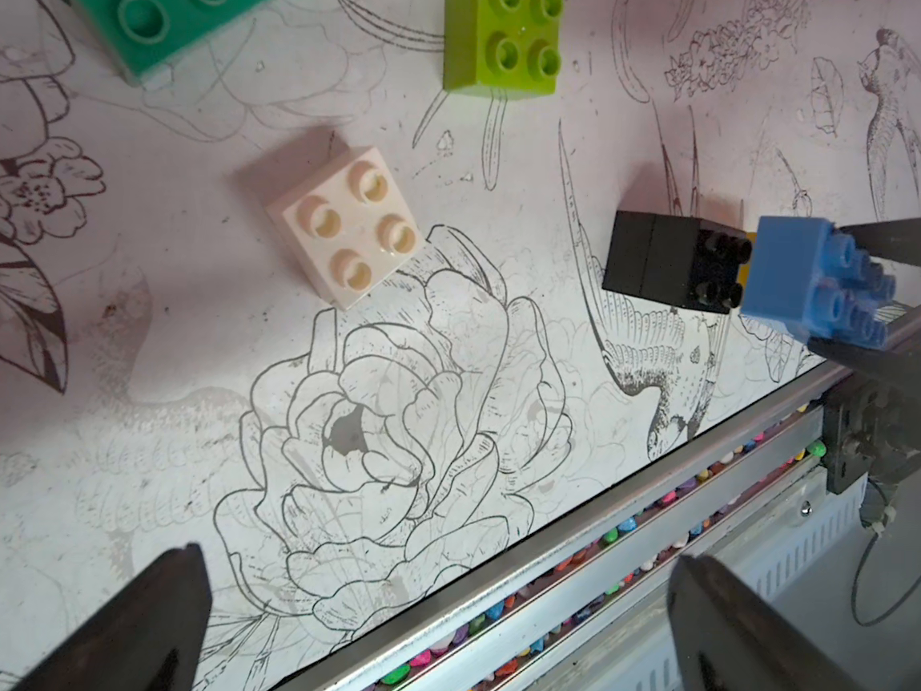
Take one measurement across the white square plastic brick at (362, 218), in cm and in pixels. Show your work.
Physical size: about 3.3 cm
Opposite edges: (299, 261), (402, 192)
Size in pixels = sqrt((402 - 299)^2 + (261 - 192)^2) = 124 px
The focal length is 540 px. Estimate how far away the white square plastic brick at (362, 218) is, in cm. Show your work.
Depth = focal length * physical size / size in pixels = 540 * 3.3 / 124 = 14.4 cm
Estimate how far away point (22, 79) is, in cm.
12.2
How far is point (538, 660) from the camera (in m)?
0.244
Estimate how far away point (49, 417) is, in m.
0.134
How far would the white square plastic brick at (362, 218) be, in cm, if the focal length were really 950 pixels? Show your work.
Depth = focal length * physical size / size in pixels = 950 * 3.3 / 124 = 25.3 cm
